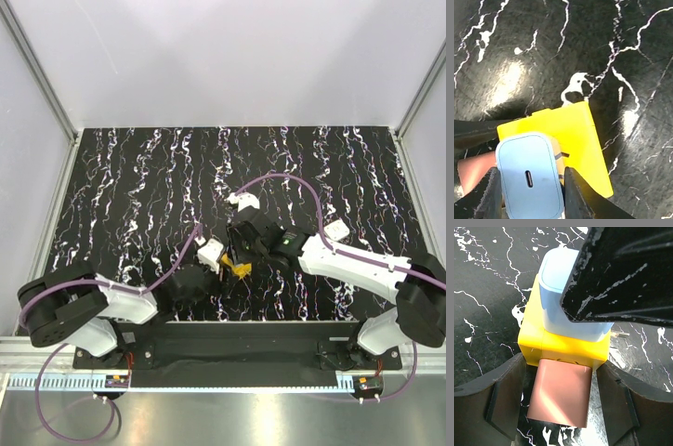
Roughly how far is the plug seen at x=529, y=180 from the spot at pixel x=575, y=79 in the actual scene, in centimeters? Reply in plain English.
The segment joining the plug seen at x=529, y=180 and the spot at pixel x=575, y=79 has a length of 12.6 cm.

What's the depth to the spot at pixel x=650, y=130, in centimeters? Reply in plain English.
The distance between the lens and the spot at pixel x=650, y=130 is 24.2 cm.

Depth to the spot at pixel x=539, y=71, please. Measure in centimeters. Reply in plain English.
In this image, the depth of the spot at pixel x=539, y=71 is roughly 25.2 cm.

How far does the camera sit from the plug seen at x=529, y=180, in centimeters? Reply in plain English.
The camera is separated from the plug seen at x=529, y=180 by 13.8 cm.

